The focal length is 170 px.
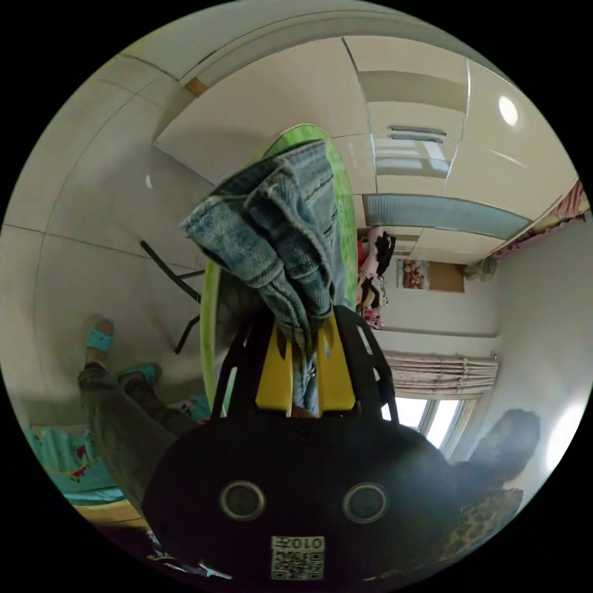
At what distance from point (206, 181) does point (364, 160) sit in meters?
0.987

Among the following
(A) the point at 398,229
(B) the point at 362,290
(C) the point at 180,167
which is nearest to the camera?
(C) the point at 180,167

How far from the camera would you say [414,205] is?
93.7 centimetres

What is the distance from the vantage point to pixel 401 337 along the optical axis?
2162 millimetres

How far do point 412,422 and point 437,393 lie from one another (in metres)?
1.011

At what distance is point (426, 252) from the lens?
1710 mm

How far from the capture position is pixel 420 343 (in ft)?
6.711

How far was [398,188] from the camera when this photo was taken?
824 mm

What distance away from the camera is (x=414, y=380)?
74.34 inches

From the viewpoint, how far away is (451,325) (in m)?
1.946

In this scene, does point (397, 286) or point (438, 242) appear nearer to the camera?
point (438, 242)

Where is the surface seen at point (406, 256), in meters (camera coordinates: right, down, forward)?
(1.396, -0.591, 1.947)

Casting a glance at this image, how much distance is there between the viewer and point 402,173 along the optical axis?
2.257 ft

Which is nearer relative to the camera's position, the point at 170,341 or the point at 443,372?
the point at 170,341

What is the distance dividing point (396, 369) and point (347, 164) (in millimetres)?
2260

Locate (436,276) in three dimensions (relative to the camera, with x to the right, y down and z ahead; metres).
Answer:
(2.049, -0.377, 2.087)

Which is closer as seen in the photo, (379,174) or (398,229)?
(379,174)

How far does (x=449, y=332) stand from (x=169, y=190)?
132.79 inches

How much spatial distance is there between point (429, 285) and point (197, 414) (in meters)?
2.967

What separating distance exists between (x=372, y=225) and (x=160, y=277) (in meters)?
1.601

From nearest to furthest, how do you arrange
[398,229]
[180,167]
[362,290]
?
[180,167]
[398,229]
[362,290]

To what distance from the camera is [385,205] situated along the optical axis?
1.034 metres

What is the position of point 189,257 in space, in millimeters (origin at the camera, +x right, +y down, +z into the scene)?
(-665, -271, 915)
